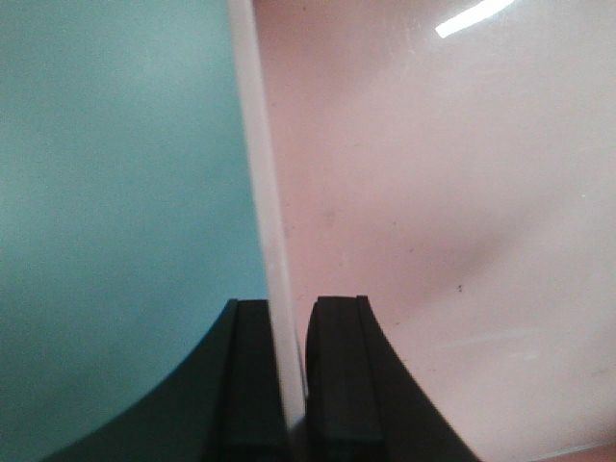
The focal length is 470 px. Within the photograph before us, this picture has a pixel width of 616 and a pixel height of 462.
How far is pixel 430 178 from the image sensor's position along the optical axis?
195 millimetres

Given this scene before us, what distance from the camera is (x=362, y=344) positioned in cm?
9.1

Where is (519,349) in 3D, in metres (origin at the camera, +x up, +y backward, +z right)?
(-0.062, -0.213, 0.098)

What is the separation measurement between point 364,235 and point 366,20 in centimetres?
8.7

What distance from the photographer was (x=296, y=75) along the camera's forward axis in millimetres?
191

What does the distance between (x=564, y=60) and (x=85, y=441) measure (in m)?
0.192

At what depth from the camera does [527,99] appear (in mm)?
182

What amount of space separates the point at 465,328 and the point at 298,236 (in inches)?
3.30

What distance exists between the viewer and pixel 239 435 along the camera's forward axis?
0.232 ft

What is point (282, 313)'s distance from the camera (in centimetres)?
9.9

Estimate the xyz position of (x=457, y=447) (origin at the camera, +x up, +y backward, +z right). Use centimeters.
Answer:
(-3.3, -6.6, 2.2)

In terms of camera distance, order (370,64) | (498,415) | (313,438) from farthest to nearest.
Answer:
1. (498,415)
2. (370,64)
3. (313,438)

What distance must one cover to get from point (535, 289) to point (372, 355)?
0.493 ft

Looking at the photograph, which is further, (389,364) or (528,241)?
(528,241)

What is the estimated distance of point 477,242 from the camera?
0.668ft

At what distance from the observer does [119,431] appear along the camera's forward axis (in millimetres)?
67

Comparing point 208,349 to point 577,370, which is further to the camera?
point 577,370

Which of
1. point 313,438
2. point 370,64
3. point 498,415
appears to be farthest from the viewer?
point 498,415

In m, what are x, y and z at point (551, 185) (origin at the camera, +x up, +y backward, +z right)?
(0.010, -0.194, 0.103)

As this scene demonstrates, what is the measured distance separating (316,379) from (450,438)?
0.022 m

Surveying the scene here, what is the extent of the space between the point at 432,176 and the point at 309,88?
6.2cm

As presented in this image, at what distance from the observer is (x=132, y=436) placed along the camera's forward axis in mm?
66

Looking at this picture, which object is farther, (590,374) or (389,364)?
(590,374)
